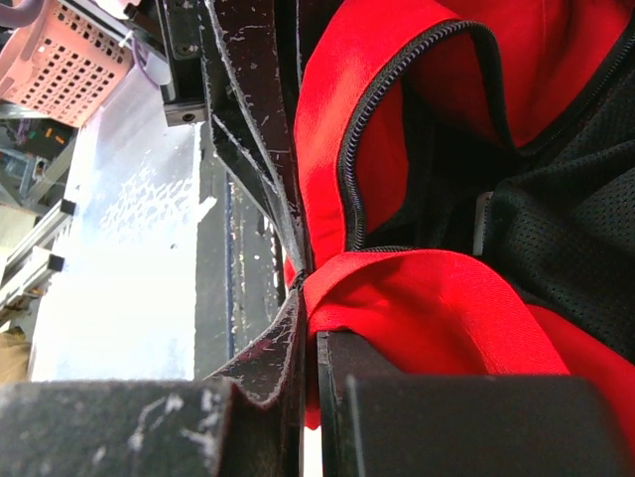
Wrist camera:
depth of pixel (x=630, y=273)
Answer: 172 millimeters
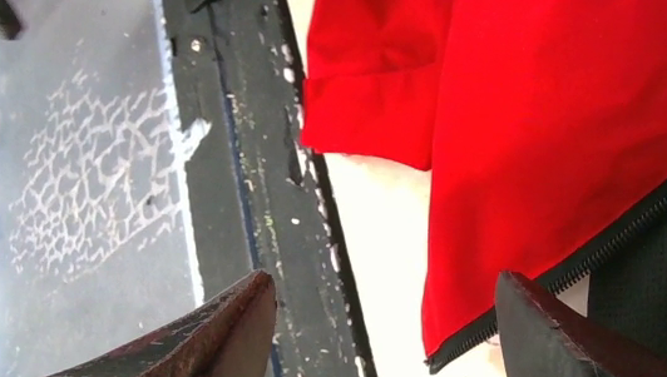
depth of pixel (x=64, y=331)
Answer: 503 millimeters
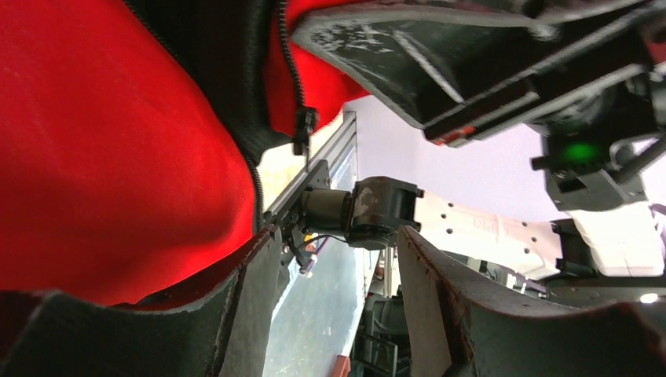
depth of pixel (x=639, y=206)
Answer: 267 millimeters
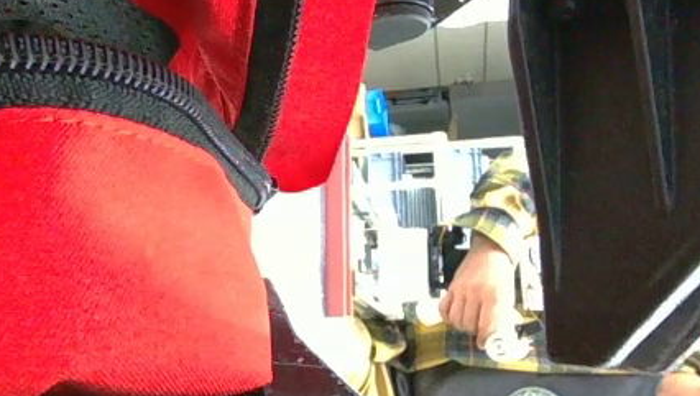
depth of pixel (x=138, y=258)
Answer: 79 millimeters
